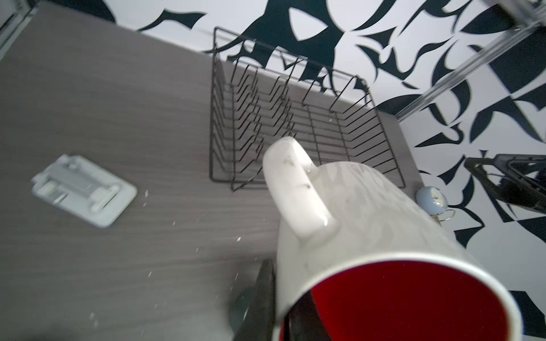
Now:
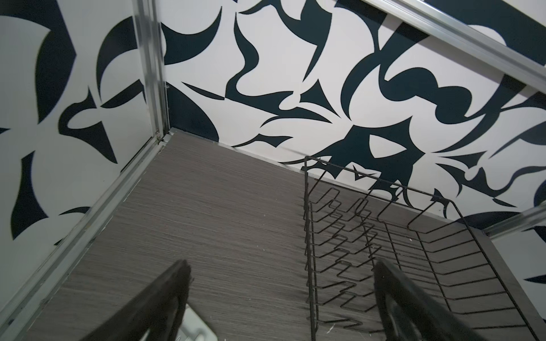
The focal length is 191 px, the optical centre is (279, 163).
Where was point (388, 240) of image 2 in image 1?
[308, 117]
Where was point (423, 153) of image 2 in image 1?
[343, 32]
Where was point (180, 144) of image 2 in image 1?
[56, 19]
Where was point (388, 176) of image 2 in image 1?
[314, 63]
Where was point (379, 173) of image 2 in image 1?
[306, 59]
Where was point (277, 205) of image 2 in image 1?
[197, 89]
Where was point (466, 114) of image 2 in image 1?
out of view
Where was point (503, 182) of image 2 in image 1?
[409, 62]
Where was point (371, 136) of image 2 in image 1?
[291, 10]
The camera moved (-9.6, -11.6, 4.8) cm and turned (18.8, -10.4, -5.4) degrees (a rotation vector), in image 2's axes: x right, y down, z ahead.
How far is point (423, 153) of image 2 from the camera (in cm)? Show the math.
Match in image 1: (343, 32)
Lens distortion: small, but non-square pixels can throw off triangulation
Depth ~ 53.8 cm
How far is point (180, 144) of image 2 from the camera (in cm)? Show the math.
Match in image 1: (56, 19)
Lens distortion: small, but non-square pixels can throw off triangulation
Depth ~ 48.6 cm
